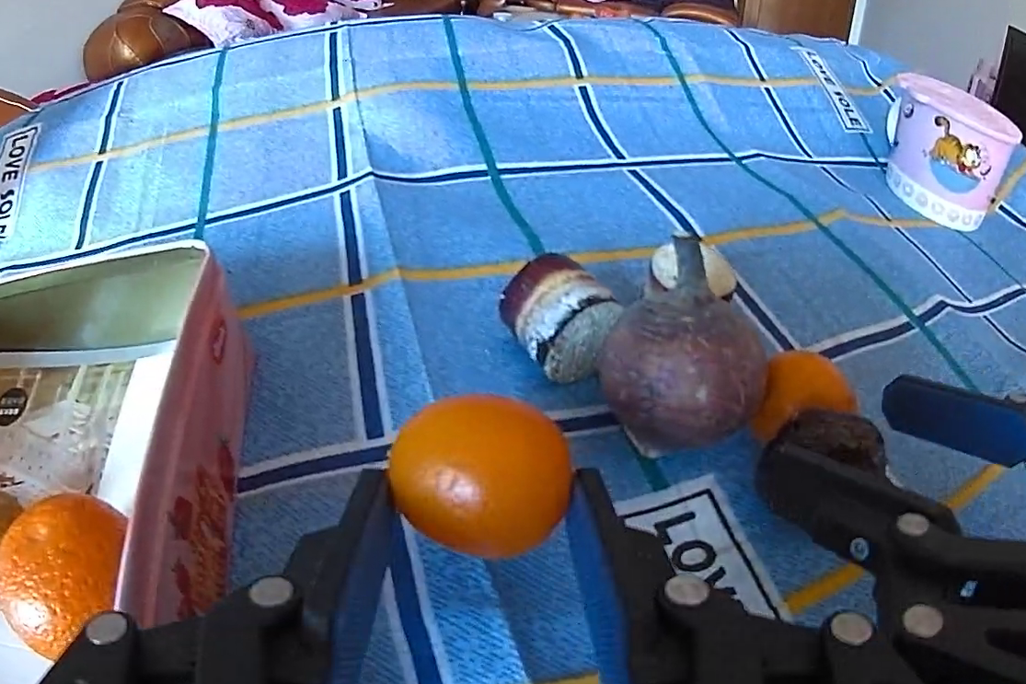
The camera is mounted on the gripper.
[request] Set the gripper width for the smaller orange at <477, 467>: how wide is it? Measure in metres.
[reply] 0.037
[request] Depth-wise, which is further back, the pink tin at <932, 179> or the smaller orange at <477, 467>?
[reply] pink tin
[request] how far between the smaller orange at <477, 467> and the pink tin at <932, 179>
Measure in metres.
[reply] 0.368
